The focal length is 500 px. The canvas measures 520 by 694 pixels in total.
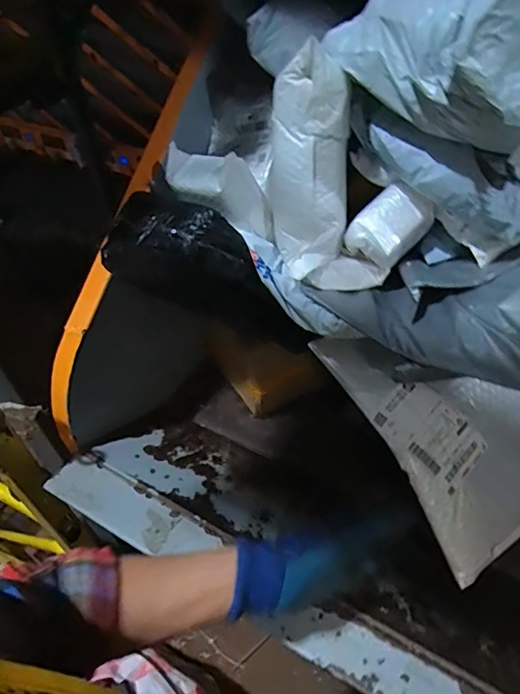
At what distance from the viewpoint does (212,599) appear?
424 mm

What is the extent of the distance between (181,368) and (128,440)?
0.144 meters

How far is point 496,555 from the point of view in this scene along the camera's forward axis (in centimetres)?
57.0

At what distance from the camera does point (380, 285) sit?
593 mm

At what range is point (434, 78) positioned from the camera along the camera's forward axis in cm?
40.5

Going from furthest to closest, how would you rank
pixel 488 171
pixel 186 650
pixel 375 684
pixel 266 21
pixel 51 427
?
pixel 186 650, pixel 51 427, pixel 266 21, pixel 375 684, pixel 488 171

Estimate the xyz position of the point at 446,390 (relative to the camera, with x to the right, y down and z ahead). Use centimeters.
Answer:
(21.1, 4.9, 56.3)

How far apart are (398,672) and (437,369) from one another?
0.305m

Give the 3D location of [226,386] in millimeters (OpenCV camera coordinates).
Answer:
(-58, 68, 858)

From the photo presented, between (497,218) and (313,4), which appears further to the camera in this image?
(313,4)

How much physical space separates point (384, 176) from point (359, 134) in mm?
56

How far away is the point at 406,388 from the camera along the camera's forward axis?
1.877 feet

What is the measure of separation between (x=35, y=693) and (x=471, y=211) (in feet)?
1.592

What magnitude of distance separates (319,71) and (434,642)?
585 millimetres

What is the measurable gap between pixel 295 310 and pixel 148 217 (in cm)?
20.1

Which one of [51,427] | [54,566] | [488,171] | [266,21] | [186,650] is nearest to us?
[54,566]

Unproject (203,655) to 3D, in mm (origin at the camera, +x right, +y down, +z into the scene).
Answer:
(-137, 749, 1208)

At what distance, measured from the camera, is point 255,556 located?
440mm

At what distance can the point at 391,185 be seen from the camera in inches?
22.81

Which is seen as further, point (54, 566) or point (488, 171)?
point (488, 171)

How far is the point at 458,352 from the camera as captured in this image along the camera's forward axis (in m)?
0.464

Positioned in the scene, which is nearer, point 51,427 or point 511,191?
point 511,191

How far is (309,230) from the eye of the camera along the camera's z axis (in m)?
0.558
